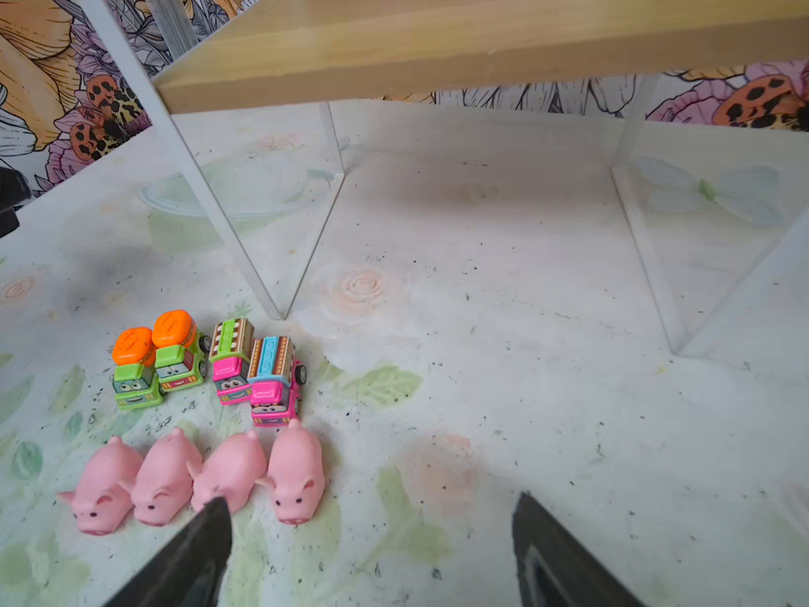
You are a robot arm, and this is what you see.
<question>Estimate the pigs located at (295,473)'s real width, not how big it looks in the image. Roughly is fine. Use a full sentence.</question>
<answer>The span of the pigs located at (295,473) from edge to edge is 0.03 metres.</answer>
